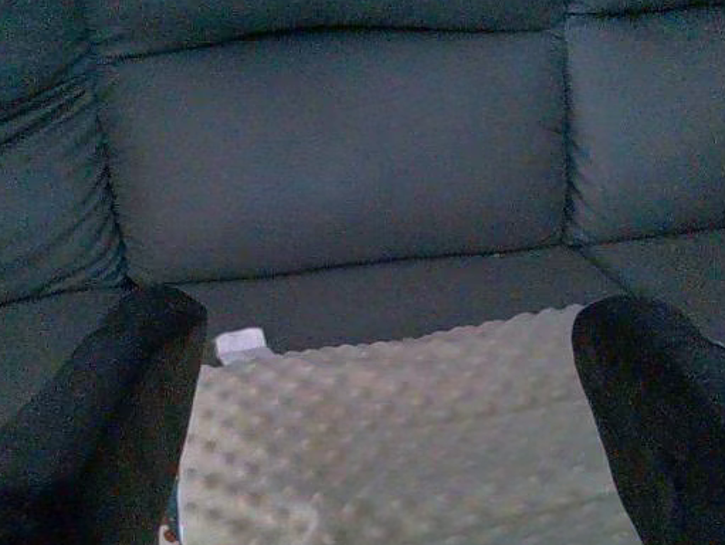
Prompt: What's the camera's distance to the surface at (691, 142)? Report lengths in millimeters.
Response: around 723 mm

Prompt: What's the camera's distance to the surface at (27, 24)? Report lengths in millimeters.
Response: around 536 mm

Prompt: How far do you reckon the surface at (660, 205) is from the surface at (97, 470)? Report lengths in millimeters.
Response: around 796 mm

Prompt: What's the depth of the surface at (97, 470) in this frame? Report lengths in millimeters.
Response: around 59 mm

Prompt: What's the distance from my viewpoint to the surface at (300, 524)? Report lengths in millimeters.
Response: around 308 mm

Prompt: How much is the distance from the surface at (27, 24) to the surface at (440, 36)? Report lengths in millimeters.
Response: around 422 mm

